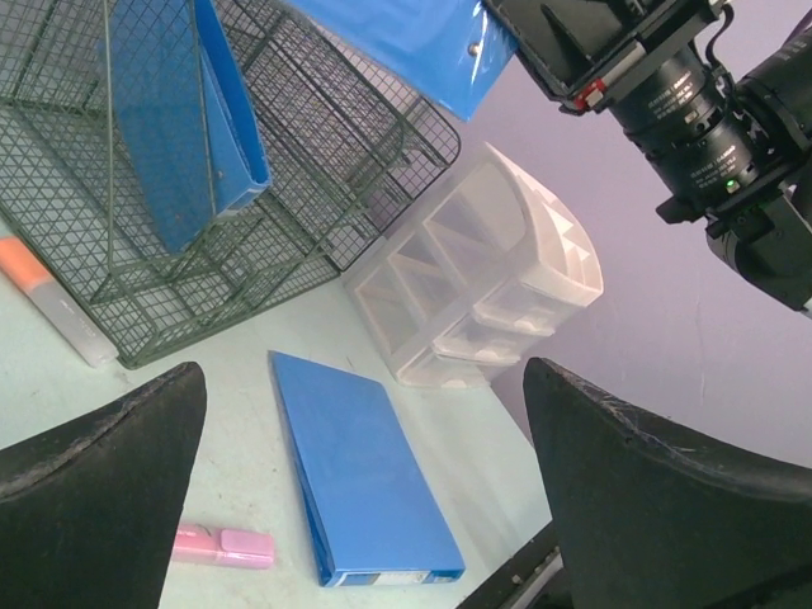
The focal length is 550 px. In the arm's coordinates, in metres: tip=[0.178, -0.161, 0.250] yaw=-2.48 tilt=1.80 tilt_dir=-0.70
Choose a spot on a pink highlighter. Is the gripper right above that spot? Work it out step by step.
Pink highlighter: at (204, 546)
Going straight down, the gripper lands: below the image
Offset right in the image ≈ 0.061 m
Offset up in the image ≈ 0.093 m
Image right, in the arm's axes = (cos(yaw), sin(yaw)) = (cos(-2.48), sin(-2.48)) = (-0.789, -0.614)
Image up, in the arm's axes = (-sin(yaw), cos(yaw)) = (0.614, -0.789)
Move = offset right × image right + offset up × image up = 0.061 × (-0.789, -0.614) + 0.093 × (0.614, -0.789) = (0.009, -0.111) m
Goal = tip + move = (0.178, -0.161) + (0.009, -0.111) = (0.187, -0.272) m
Length of the move = √(0.009² + (-0.111)²) = 0.111 m
Lined up (within 0.02 m)? 0.111 ≥ 0.02, so no
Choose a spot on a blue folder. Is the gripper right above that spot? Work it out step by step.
Blue folder: at (385, 542)
Going straight down, the gripper lands: below the image
Offset right in the image ≈ 0.215 m
Offset up in the image ≈ 0.162 m
Image right, in the arm's axes = (cos(yaw), sin(yaw)) = (cos(-2.48), sin(-2.48)) = (-0.789, -0.614)
Image up, in the arm's axes = (-sin(yaw), cos(yaw)) = (0.614, -0.789)
Move = offset right × image right + offset up × image up = 0.215 × (-0.789, -0.614) + 0.162 × (0.614, -0.789) = (-0.070, -0.260) m
Goal = tip + move = (0.178, -0.161) + (-0.070, -0.260) = (0.108, -0.421) m
Length of the move = √((-0.070)² + (-0.260)²) = 0.269 m
Lined up (within 0.02 m)? 0.269 ≥ 0.02, so no
